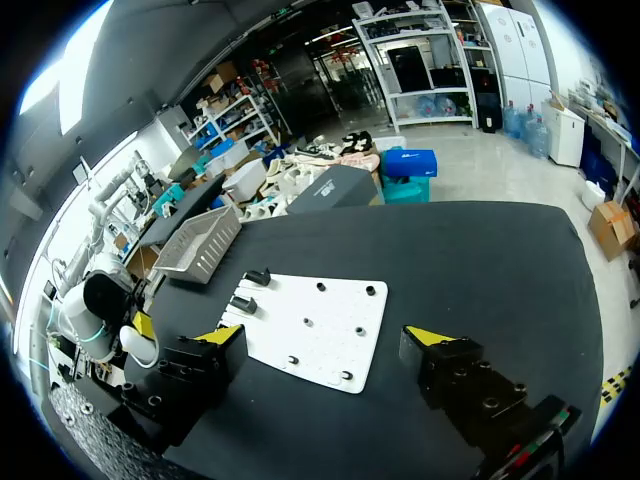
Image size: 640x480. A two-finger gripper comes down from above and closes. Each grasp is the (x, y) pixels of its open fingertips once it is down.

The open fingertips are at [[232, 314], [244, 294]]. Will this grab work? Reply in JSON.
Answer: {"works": true}

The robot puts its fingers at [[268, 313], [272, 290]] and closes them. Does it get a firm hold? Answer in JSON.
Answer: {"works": false, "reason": "misses"}

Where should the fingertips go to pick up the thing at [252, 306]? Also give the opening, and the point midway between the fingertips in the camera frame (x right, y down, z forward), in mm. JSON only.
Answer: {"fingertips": [[244, 318], [248, 297]], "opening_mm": 44, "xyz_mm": [-142, 103, 358]}

